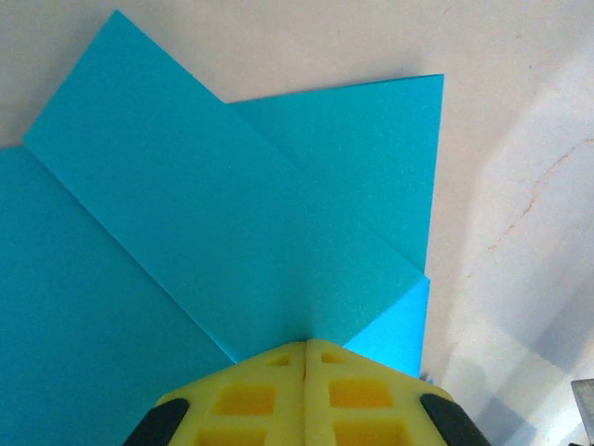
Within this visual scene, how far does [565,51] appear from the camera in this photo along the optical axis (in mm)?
103

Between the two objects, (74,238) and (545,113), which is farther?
(545,113)

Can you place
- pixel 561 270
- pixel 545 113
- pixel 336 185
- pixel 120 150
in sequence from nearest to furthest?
pixel 120 150 < pixel 336 185 < pixel 545 113 < pixel 561 270

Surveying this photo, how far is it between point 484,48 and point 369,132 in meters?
0.037

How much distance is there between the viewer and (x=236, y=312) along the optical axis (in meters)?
0.080

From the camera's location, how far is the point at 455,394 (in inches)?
5.83

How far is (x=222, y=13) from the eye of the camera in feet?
0.189

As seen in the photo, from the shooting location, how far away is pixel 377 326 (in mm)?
99

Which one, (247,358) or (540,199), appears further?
(540,199)

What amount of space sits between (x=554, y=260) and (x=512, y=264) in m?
0.031

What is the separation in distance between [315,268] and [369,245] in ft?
0.050

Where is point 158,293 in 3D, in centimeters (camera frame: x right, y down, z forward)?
(-2.8, 1.4, 7.2)

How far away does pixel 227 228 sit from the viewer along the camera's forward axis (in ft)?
0.242

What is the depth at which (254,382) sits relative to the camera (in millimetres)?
70

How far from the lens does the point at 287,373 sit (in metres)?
0.072

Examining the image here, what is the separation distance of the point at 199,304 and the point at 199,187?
2.5 cm

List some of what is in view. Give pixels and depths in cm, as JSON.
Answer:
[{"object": "paper", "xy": [232, 223], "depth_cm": 7.4}]

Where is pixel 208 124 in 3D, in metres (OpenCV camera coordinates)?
(-0.016, -0.017, 0.065)
